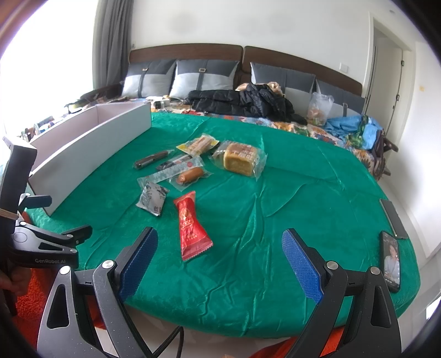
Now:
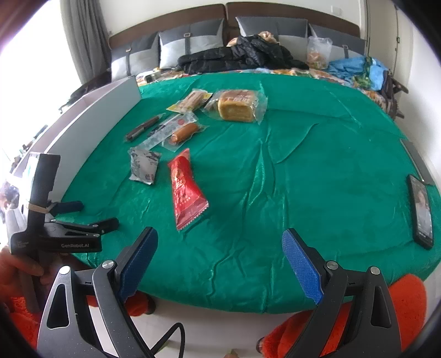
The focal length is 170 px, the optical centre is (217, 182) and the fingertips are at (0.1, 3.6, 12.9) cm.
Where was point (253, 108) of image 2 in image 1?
[253, 165]
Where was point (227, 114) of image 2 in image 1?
[230, 166]
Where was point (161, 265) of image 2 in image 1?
[162, 286]
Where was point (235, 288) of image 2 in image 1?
[224, 311]
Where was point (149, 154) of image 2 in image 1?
[159, 188]
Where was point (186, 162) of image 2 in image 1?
[192, 204]
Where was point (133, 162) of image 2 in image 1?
[145, 193]
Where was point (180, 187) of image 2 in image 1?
[189, 225]
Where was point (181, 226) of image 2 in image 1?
[186, 257]
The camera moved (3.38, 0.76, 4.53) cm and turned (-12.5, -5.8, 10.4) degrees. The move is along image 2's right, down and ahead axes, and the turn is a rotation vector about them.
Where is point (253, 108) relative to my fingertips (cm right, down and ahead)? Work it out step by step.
Match in image 1: (253, 165)
Lens distortion: too large to triangulate
Depth by eye ≈ 28.9 cm
Right of the camera ≈ 6.5 cm
Down from the camera ≈ -13.5 cm
From the fingertips = (right, down, depth) - fingertips = (6.5, -13.5, 28.9) - (0.1, 3.6, 12.9) = (6.4, -17.1, 16.0) cm
Is that point where the fingertips would close? no
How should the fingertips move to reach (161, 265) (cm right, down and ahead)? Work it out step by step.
Match in image 1: (162, 286)
Lens distortion: significant, but it mostly cancels in the depth
Corrected for the turn = (162, 286) rotated by (12.5, 5.8, -10.4) degrees = (199, 245)
Shift in x = 199 - 161 = 38 px
Pixels from centre = 199 - 217 = -18 px
Depth = (focal length * move right - pixels from centre * move ahead) / shift = (170 * 3.38 - (-18) * 4.53) / 38 = (574.6 - (-81.54)) / 38 = 656.14 / 38 = 17.3 cm
Right of the camera ≈ -6.6 cm
Down from the camera ≈ 9.6 cm
From the fingertips = (right, down, depth) - fingertips = (-6.6, 9.6, 17.3) - (0.1, 3.6, 12.9) = (-6.7, 6.0, 4.4) cm
Is that point where the fingertips would close? no
